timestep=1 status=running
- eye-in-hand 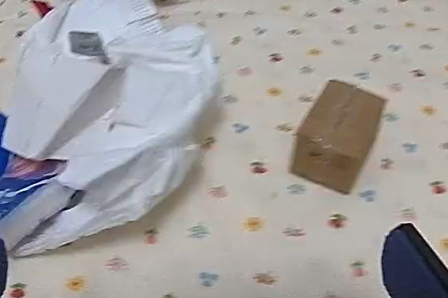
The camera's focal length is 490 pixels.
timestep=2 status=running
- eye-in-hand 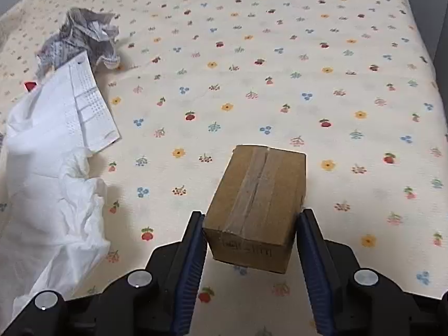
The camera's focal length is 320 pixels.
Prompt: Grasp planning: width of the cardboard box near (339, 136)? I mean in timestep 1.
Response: Roughly 0.03m.

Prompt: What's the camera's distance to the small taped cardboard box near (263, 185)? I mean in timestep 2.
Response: Roughly 0.12m.

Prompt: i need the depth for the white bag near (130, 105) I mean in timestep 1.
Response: Roughly 0.20m.

